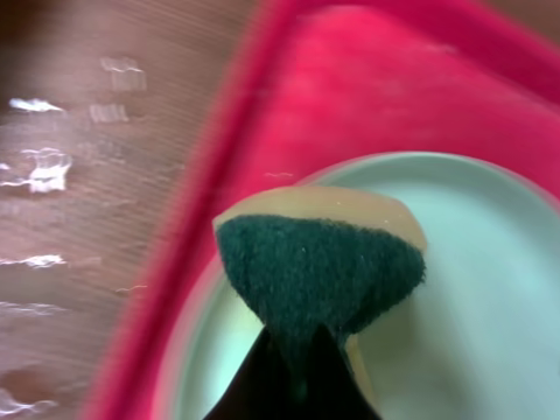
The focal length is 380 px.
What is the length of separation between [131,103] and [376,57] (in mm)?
102

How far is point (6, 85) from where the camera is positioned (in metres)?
0.136

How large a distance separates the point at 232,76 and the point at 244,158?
0.033 meters

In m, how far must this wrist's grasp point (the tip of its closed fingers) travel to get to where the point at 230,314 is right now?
0.051

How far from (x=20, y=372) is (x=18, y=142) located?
78mm

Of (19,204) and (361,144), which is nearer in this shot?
(19,204)

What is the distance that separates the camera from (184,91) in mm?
147

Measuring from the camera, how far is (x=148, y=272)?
0.139 meters

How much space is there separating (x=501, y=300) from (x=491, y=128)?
0.253 feet

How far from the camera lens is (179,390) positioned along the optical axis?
135mm

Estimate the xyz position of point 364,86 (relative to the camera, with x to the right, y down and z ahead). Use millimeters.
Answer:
(36, -52, 159)

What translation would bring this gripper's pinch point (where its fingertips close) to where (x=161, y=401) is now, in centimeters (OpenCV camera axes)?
(-4.5, 3.3, 3.9)

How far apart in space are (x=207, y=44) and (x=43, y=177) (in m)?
0.078

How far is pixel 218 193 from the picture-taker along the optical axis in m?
0.145

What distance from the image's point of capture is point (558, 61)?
171 mm

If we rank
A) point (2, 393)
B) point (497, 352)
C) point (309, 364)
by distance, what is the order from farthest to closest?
point (497, 352) → point (2, 393) → point (309, 364)

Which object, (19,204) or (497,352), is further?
(497,352)

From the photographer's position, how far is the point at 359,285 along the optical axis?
0.263 ft

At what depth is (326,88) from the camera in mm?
156

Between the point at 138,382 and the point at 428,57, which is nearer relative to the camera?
the point at 138,382

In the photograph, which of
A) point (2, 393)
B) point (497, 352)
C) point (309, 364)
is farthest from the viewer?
point (497, 352)

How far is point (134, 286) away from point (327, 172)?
8.4 centimetres

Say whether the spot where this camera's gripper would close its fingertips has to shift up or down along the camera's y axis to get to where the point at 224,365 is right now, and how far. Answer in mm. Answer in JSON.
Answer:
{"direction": "down", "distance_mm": 23}

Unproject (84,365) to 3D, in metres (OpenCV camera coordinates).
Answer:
(-0.067, 0.054, 0.133)

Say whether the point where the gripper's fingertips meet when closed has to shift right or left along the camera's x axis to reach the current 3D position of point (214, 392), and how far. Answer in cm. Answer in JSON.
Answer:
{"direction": "left", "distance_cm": 2.7}

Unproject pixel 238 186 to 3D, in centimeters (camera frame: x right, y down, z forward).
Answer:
(-1.6, -0.9, 14.7)

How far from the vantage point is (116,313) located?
13.6cm
